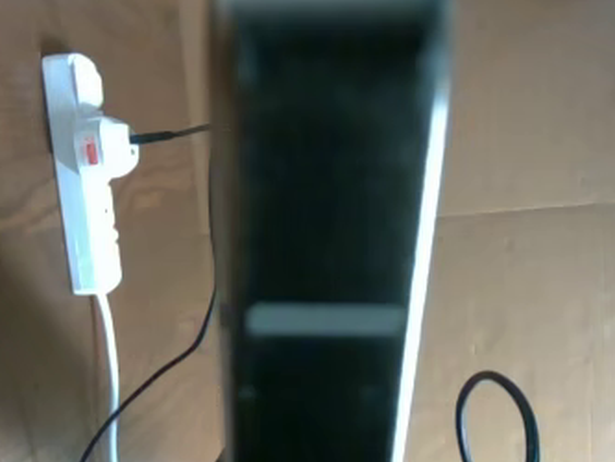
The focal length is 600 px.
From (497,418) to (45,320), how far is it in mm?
709

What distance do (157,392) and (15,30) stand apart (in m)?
0.432

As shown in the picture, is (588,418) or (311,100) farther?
(588,418)

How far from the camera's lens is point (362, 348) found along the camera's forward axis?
2.03 inches

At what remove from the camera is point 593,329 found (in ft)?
2.975

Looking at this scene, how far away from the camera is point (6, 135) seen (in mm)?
446

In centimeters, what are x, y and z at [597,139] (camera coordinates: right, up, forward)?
(42.4, 13.3, 88.1)

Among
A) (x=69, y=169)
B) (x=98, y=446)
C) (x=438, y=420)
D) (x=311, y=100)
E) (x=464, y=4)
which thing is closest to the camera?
(x=311, y=100)

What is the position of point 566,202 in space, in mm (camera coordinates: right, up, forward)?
(384, 42, 894)

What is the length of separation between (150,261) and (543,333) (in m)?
0.594

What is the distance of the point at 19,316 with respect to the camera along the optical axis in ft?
1.452

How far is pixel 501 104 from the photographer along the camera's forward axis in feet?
2.914

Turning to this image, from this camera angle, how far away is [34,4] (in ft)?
1.639

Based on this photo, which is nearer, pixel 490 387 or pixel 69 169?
pixel 69 169

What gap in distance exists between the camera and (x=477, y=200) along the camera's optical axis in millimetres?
906

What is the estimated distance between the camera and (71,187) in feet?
1.698

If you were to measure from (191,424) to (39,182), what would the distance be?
475mm

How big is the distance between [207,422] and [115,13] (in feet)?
1.946

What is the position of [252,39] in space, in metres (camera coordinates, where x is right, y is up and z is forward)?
(-0.004, 0.013, 0.041)

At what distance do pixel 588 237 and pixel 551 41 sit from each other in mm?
292

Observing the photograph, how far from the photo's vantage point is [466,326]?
924 mm

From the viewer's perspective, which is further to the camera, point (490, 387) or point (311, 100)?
point (490, 387)

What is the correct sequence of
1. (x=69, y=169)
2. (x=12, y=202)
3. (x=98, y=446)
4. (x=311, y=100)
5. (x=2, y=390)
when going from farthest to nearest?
(x=98, y=446) → (x=69, y=169) → (x=12, y=202) → (x=2, y=390) → (x=311, y=100)
